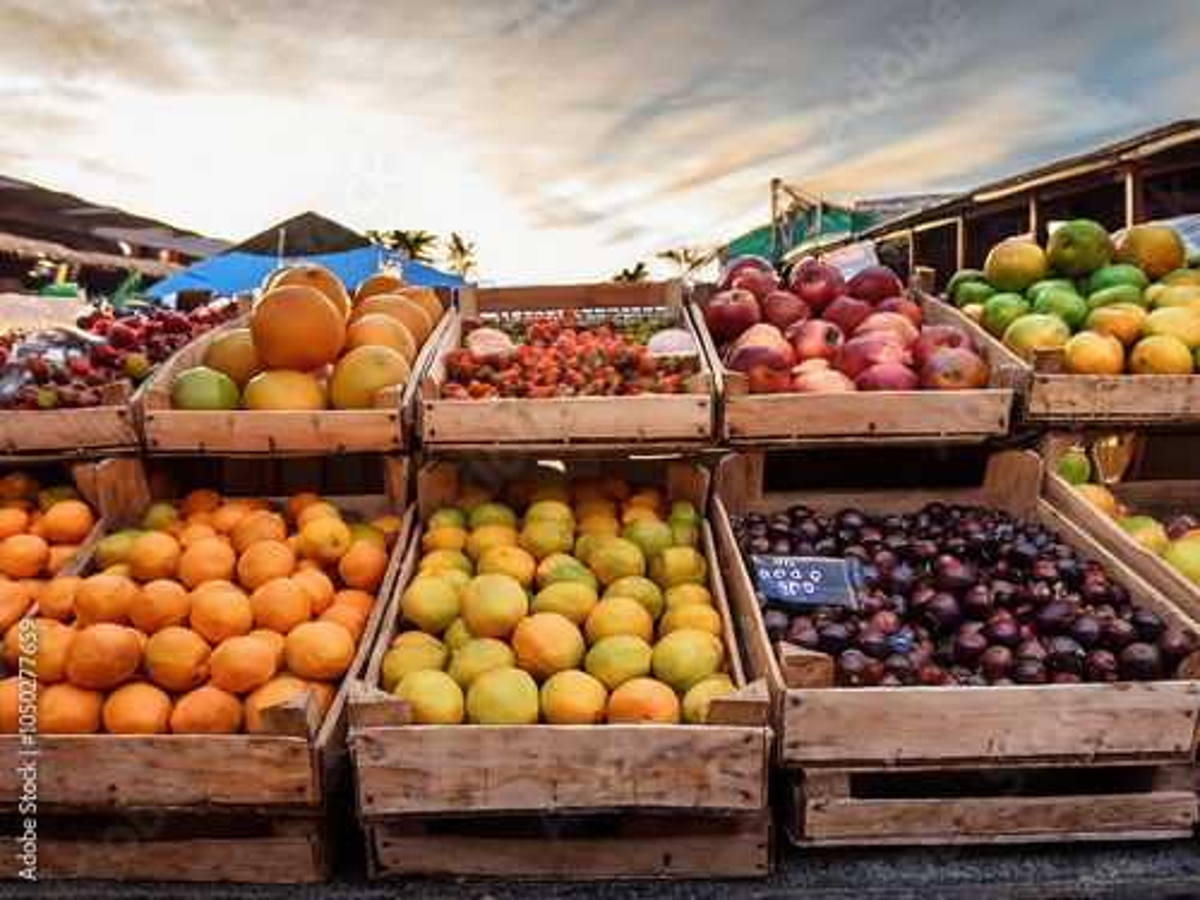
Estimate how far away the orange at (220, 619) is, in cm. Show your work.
Edge pixels: (188, 616), (253, 616)
Physical size: about 18.8 cm
Apparent size = 253 - 188 = 65 px
Focal length: about 690 px
Distance from the camera = focal length * physical size / apparent size = 690 * 18.8 / 65 = 199.6 cm
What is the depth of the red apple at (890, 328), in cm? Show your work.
Edge pixels: (859, 324), (916, 339)
Physical size: about 25.7 cm
Apparent size = sqrt((916 - 859)^2 + (339 - 324)^2) = 59 px
Distance from the camera = focal length * physical size / apparent size = 690 * 25.7 / 59 = 300.6 cm
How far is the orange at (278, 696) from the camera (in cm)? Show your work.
Edge pixels: (245, 731), (303, 680)
Physical size: about 21.1 cm
Apparent size = sqrt((303 - 245)^2 + (731 - 680)^2) = 77 px
Distance from the camera = focal length * physical size / apparent size = 690 * 21.1 / 77 = 189.1 cm
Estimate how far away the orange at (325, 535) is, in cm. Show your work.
Edge pixels: (302, 554), (345, 523)
Physical size: about 18.4 cm
Apparent size = sqrt((345 - 302)^2 + (554 - 523)^2) = 53 px
Distance from the camera = focal length * physical size / apparent size = 690 * 18.4 / 53 = 239.5 cm
